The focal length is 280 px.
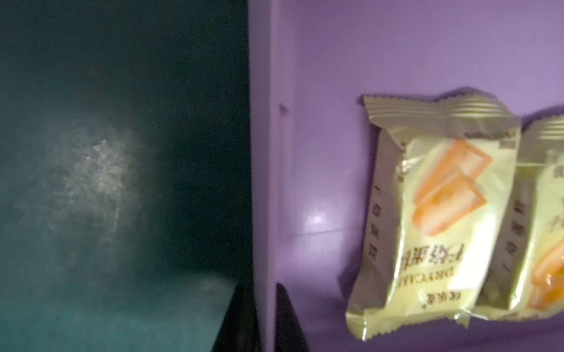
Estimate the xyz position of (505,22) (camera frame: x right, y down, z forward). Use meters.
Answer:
(0.077, -0.050, 0.097)

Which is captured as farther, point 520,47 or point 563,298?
point 563,298

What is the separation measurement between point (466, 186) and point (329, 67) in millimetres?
61

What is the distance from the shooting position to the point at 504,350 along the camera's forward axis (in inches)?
6.04

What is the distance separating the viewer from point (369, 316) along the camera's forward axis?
0.384ft

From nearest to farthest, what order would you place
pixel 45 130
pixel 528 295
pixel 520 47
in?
pixel 45 130 → pixel 520 47 → pixel 528 295

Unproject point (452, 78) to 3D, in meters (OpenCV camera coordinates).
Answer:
(0.060, -0.033, 0.100)

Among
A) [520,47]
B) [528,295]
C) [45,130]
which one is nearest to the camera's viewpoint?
[45,130]

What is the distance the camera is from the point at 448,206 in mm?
103

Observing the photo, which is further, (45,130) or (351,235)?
(351,235)

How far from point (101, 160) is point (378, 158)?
0.10 meters

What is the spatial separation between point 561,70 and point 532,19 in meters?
0.02

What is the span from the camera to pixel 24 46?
0.07 m

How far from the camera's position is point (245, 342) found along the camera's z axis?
7.4 centimetres

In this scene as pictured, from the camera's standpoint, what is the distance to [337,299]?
0.446 ft

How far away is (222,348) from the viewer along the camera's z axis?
0.228ft

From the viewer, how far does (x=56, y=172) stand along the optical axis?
0.09 m

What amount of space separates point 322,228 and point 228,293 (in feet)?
0.19

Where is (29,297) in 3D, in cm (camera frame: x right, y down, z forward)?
(-9.2, 4.1, 9.9)

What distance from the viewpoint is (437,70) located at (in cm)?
9.8

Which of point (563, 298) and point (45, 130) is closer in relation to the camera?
point (45, 130)

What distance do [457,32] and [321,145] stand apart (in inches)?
2.28
